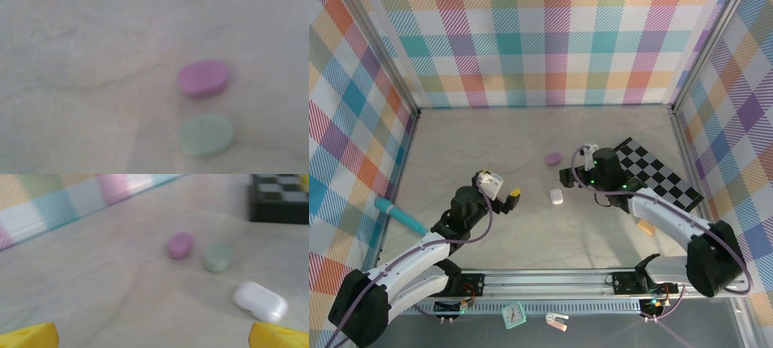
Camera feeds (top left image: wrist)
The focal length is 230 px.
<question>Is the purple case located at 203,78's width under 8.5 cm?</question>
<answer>Yes.</answer>
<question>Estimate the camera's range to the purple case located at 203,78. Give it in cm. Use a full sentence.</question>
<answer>The purple case located at 203,78 appears at a camera distance of 26.5 cm.</answer>
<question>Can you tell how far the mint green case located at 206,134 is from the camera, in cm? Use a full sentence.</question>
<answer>The distance between the lens and the mint green case located at 206,134 is 23.4 cm.</answer>
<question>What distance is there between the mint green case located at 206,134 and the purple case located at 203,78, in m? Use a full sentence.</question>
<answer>Going straight from the mint green case located at 206,134 to the purple case located at 203,78 covers 0.069 m.</answer>
